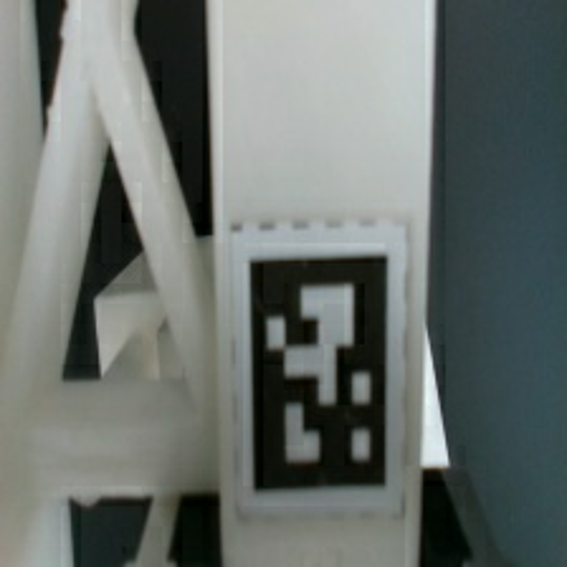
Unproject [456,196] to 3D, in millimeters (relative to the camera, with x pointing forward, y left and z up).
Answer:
(215, -91, 25)

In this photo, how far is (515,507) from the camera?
9.43 inches

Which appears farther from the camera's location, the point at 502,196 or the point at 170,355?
the point at 502,196

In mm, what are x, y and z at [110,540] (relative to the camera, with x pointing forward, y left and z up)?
(233, 103, -85)

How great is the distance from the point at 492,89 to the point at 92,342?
22.6cm

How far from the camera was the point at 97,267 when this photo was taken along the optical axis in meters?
0.214

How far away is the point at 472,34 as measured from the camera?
0.205 meters

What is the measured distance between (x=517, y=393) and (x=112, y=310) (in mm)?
217

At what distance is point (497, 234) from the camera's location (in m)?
0.219

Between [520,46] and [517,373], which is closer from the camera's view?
[520,46]

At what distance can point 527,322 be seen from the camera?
0.741 feet

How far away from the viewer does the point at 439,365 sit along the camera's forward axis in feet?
0.745

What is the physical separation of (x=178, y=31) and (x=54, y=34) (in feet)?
0.202

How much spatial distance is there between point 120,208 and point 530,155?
218 mm

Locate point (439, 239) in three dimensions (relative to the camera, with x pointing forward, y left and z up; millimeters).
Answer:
(218, -83, 12)

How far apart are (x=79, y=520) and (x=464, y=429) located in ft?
0.735

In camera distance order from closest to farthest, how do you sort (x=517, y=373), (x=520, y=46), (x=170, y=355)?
(x=170, y=355), (x=520, y=46), (x=517, y=373)

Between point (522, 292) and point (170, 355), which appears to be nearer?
point (170, 355)

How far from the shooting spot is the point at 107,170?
20.9cm

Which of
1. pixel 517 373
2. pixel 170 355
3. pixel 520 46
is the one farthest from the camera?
pixel 517 373

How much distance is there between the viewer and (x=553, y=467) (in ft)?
0.779

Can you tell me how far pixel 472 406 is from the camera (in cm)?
23.1

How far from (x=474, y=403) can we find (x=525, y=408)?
0.030 meters
